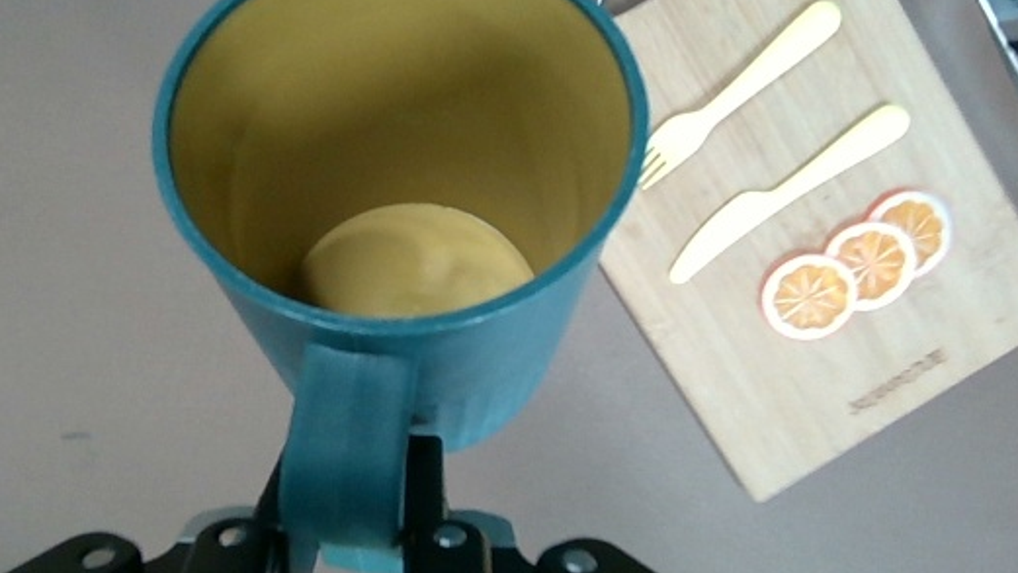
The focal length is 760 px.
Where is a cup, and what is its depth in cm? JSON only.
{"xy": [391, 71], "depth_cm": 16.7}
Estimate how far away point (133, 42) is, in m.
0.478
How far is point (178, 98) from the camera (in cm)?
13.1
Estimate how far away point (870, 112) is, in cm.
47.5
